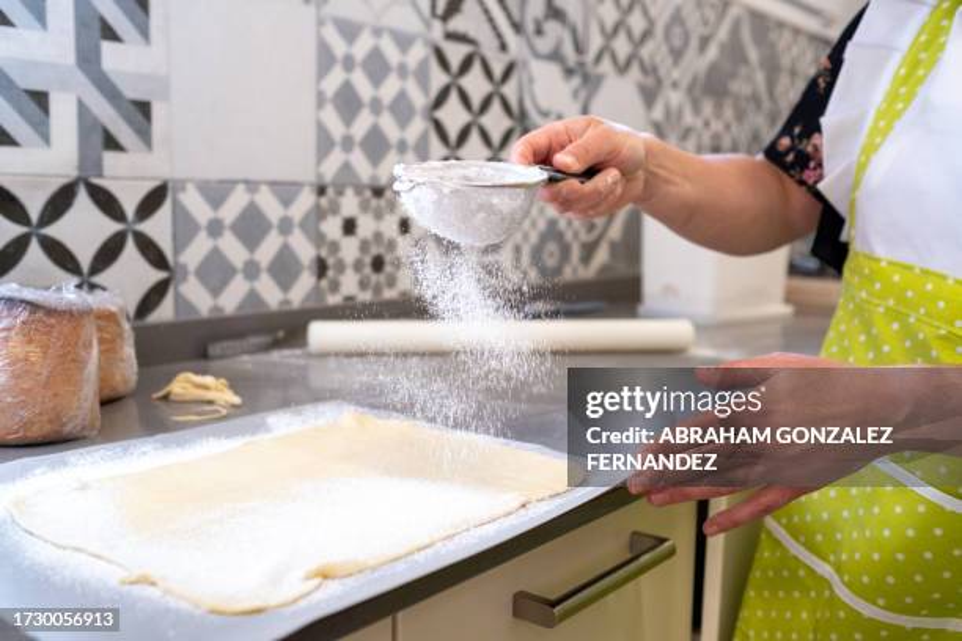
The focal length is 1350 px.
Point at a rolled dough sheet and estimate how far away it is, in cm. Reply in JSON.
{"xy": [291, 508], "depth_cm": 103.2}
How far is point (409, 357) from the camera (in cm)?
151.6
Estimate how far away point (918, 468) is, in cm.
117.4
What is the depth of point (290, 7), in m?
1.523
